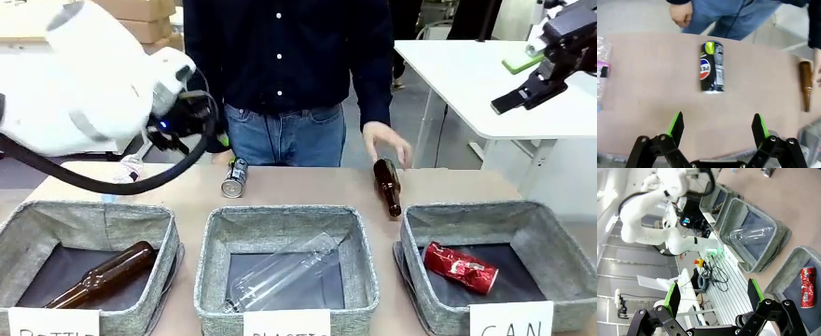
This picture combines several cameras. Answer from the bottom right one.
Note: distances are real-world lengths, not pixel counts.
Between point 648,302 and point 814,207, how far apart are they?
364.4cm

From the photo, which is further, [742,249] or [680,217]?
[680,217]

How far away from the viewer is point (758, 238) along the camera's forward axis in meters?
0.531

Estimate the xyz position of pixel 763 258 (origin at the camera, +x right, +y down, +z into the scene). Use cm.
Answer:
(19.2, 1.5, 42.6)

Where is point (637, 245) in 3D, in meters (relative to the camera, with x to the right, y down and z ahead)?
(-2.568, -0.301, 4.083)

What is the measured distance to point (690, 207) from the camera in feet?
6.591

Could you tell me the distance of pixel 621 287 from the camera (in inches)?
111.62

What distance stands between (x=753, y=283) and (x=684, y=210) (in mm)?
2093

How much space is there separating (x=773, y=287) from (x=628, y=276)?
384.7 centimetres

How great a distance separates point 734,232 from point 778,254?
0.265 metres

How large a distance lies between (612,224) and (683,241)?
4.580 metres

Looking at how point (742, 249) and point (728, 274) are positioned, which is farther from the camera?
point (728, 274)

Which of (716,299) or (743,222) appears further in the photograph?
(716,299)

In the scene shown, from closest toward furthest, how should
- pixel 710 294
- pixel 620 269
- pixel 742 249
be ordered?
pixel 742 249 → pixel 710 294 → pixel 620 269

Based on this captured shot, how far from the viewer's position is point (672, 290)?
12.4 centimetres

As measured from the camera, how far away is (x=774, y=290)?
0.417 m

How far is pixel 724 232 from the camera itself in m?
0.641

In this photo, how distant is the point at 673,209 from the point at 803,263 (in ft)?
7.411

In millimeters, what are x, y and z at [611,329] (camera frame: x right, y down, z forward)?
(-2168, 1665, 1845)

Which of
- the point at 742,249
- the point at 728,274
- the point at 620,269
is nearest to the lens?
the point at 742,249

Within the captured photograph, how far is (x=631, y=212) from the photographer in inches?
19.64

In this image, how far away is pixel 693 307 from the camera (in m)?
1.045

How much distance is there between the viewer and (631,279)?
320.8 cm
